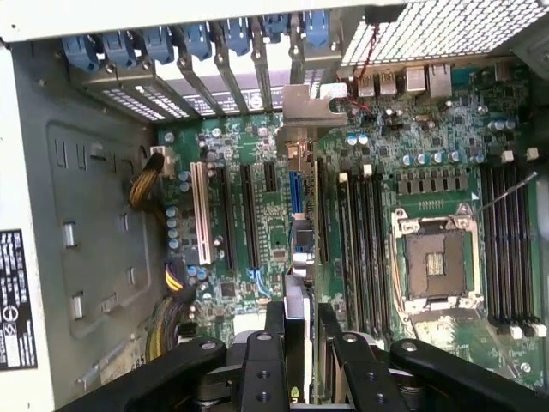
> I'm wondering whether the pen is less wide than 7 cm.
pen not visible
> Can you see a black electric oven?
no
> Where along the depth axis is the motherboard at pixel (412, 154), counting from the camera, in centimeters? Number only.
28.8
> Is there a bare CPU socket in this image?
yes
